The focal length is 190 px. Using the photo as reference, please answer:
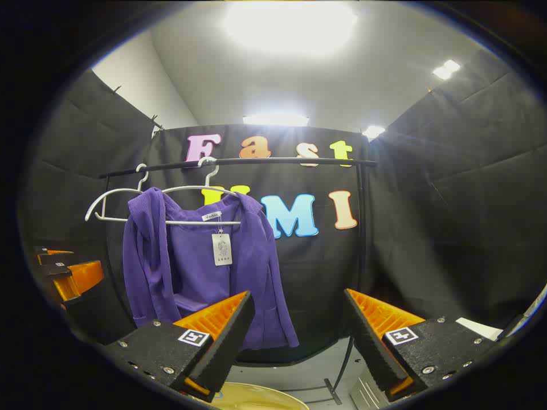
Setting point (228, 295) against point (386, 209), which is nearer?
point (228, 295)

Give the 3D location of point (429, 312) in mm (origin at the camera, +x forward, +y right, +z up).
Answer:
(490, 748, -618)

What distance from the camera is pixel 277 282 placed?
496mm

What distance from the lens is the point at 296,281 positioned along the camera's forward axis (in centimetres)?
100.1

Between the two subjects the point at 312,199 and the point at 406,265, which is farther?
the point at 312,199

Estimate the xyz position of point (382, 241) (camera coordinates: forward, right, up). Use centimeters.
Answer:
(94.0, 64.8, -24.9)

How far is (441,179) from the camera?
57.6cm

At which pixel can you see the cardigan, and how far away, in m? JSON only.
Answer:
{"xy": [200, 268], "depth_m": 0.392}

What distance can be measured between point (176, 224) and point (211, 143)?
102.7cm

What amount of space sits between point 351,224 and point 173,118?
95.61 inches

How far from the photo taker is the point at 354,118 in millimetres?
2372

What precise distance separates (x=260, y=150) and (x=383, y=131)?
0.90 meters

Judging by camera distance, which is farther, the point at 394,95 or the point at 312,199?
the point at 394,95

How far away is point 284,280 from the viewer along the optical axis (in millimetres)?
1000

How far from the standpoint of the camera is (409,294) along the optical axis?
650 mm

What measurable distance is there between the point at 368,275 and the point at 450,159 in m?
0.93

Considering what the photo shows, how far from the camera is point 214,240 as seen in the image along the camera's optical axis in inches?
16.91

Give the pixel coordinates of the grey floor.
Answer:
(308,376)

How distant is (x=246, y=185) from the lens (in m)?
1.16
